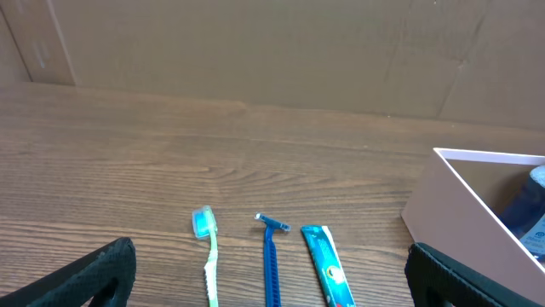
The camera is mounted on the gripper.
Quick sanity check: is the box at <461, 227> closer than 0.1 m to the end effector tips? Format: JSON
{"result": false}
